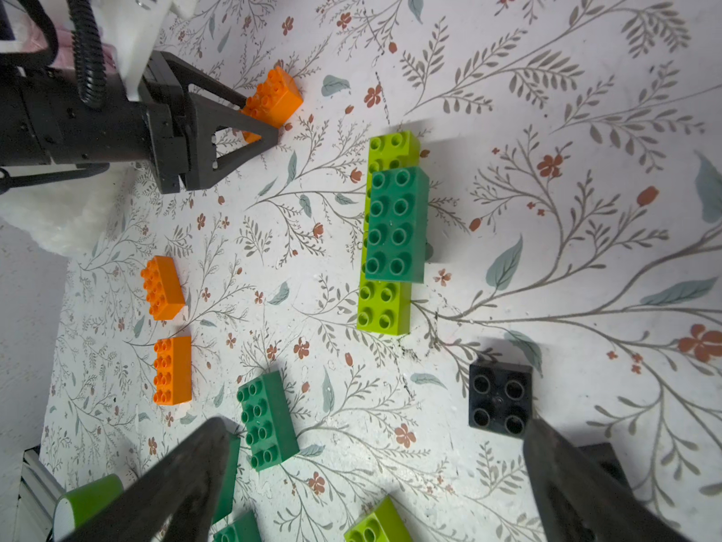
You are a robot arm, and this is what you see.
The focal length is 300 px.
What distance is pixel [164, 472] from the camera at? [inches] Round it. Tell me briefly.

The camera sees pixel [164, 472] at a depth of 3 inches.

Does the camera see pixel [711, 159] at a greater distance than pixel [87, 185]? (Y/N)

N

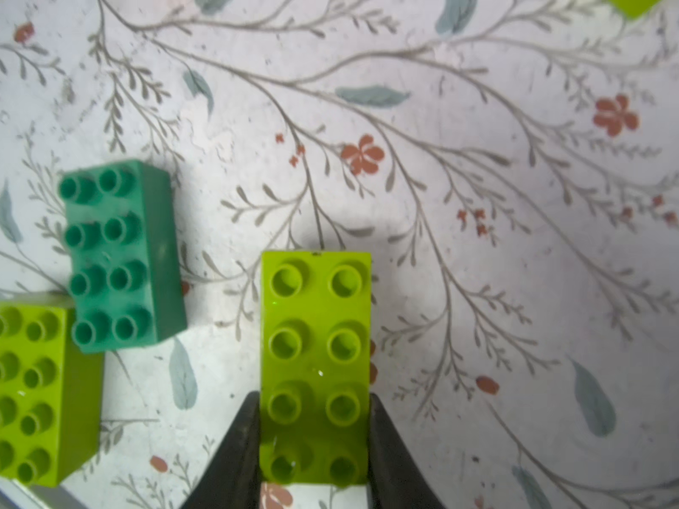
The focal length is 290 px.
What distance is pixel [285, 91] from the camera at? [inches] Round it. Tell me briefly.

The camera sees pixel [285, 91] at a depth of 4 inches.

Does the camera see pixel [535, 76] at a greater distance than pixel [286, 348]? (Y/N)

Y

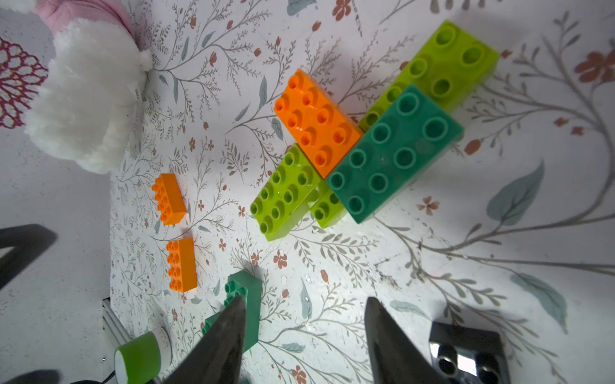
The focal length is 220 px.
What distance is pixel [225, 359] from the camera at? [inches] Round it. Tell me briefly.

The camera sees pixel [225, 359] at a depth of 3 inches.

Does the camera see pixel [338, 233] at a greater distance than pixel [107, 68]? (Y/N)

N

